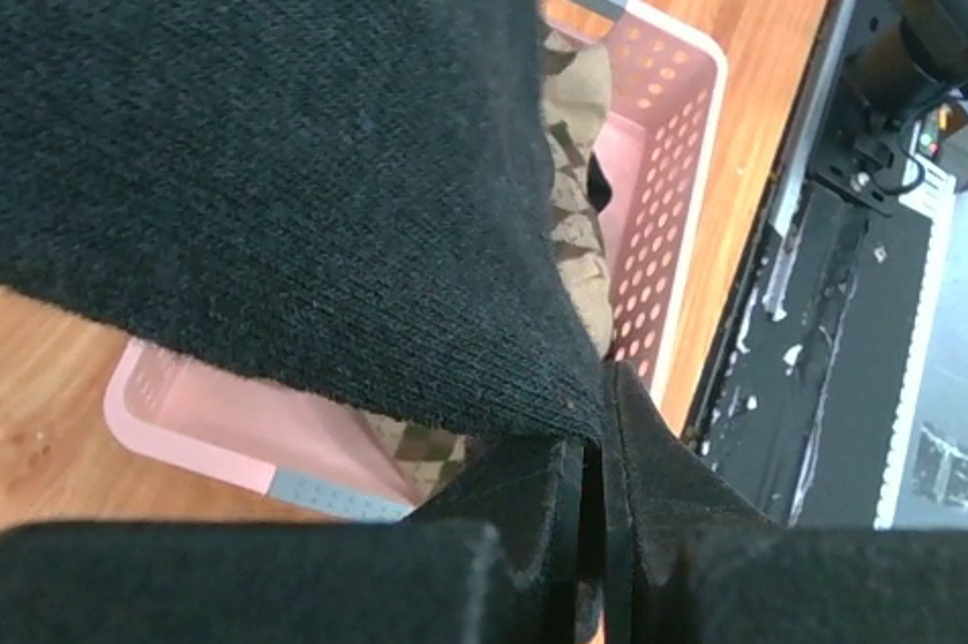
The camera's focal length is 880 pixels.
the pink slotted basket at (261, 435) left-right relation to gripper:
left
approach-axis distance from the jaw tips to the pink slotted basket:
11.1 cm
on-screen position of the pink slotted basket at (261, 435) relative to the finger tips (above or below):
below
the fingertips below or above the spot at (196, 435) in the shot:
above
